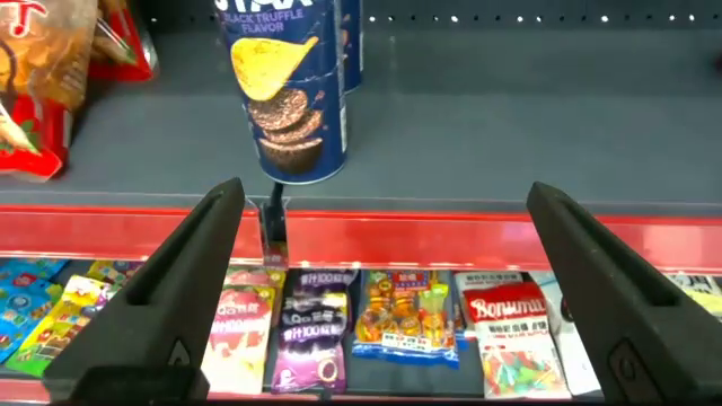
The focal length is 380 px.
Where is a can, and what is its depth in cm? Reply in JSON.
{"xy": [282, 33], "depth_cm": 19.0}
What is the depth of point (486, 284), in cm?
63.6
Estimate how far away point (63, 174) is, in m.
0.279
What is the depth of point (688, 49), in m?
0.401
